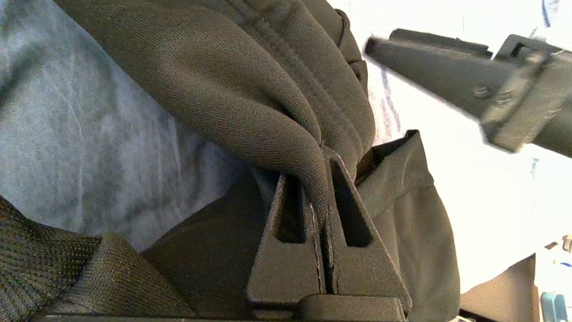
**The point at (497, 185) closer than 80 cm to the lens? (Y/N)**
Y

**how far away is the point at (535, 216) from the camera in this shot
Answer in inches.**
27.0 in

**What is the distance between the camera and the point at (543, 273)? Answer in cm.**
89.4 cm

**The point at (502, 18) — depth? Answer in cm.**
64.4 cm

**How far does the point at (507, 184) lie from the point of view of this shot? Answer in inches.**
24.1 in

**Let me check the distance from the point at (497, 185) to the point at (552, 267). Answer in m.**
0.576 m

